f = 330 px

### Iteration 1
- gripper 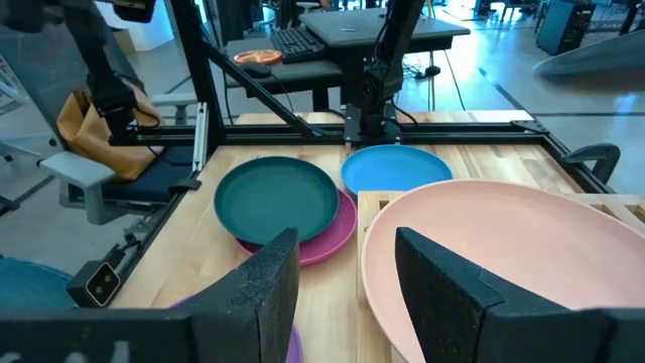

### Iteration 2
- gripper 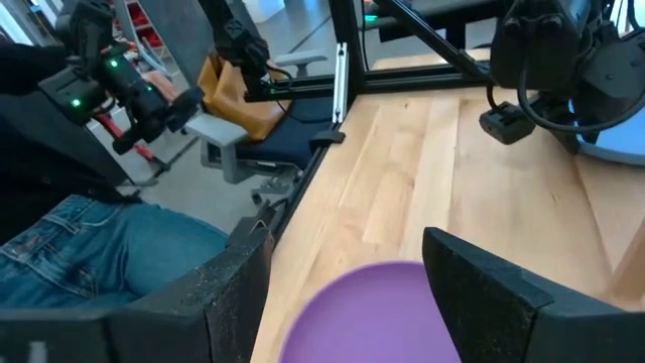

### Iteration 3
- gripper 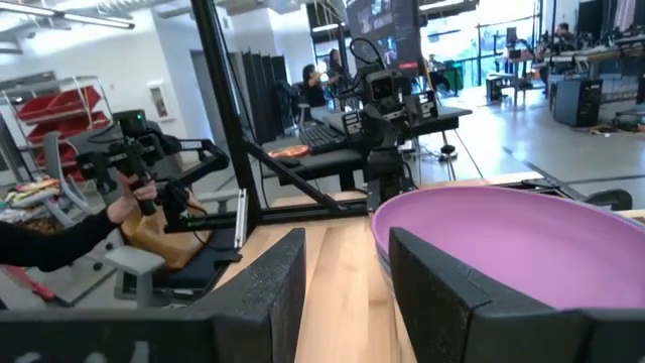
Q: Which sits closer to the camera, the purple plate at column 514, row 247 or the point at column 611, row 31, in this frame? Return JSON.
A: {"result": "purple plate at column 514, row 247"}
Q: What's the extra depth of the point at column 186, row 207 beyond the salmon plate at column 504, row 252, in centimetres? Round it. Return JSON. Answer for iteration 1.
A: {"result_cm": 34}
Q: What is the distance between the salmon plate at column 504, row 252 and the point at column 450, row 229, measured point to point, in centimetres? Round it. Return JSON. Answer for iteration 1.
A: {"result_cm": 4}
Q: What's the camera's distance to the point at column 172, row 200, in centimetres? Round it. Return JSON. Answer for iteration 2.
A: {"result_cm": 211}
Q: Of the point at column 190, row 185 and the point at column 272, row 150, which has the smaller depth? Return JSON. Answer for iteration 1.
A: {"result": "point at column 190, row 185"}
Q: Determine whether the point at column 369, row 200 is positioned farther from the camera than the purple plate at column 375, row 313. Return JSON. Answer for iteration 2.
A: {"result": true}
